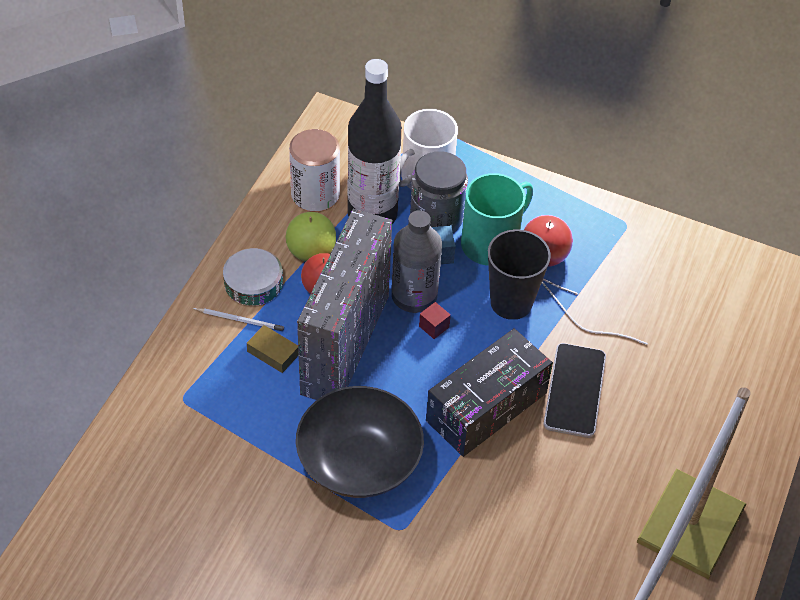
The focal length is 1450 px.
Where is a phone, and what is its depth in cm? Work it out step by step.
Position in the image: (575, 390)
Opposite edges: (550, 386), (600, 394)
Apparent span = sqrt((600 - 550)^2 + (394 - 386)^2) = 51 px
Physical span: about 6.9 cm
Distance = focal length * physical span / apparent span = 1450 * 6.9 / 51 = 196.2 cm
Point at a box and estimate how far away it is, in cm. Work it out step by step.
Position in the image: (344, 305)
Opposite edges: (304, 395), (384, 218)
Apparent span = sqrt((384 - 304)^2 + (395 - 218)^2) = 194 px
Physical span: about 26.5 cm
Distance = focal length * physical span / apparent span = 1450 * 26.5 / 194 = 198.1 cm
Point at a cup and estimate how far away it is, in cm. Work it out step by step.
Position in the image: (520, 262)
Opposite edges: (519, 230), (519, 318)
Apparent span = 318 - 230 = 88 px
Physical span: about 12.8 cm
Distance = focal length * physical span / apparent span = 1450 * 12.8 / 88 = 210.9 cm
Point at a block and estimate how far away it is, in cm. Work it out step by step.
Position in the image: (272, 348)
Opposite edges: (253, 337), (292, 360)
Apparent span = sqrt((292 - 253)^2 + (360 - 337)^2) = 45 px
Physical span: about 6.6 cm
Distance = focal length * physical span / apparent span = 1450 * 6.6 / 45 = 212.7 cm
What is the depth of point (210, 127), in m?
3.554
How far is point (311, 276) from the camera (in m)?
2.051
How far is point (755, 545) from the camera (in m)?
1.872
